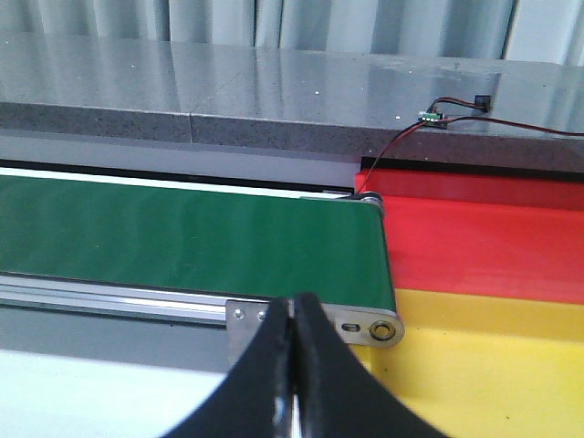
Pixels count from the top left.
Is it the red tray near (484, 233) or the spot at (485, 50) that's farther from the camera? Answer: The spot at (485, 50).
If I'm looking through this camera, how far away is the spot at (489, 18)? Answer: About 104.9 cm.
Which one is farther, camera-wise: the spot at (170, 399) or the spot at (85, 114)? Answer: The spot at (85, 114).
From the camera, how far is the spot at (334, 339)? Answer: About 8.9 cm.
Depth of the spot at (534, 251) from the viewer? Answer: About 47.6 cm.
depth of the spot at (276, 245) Answer: About 35.0 cm.
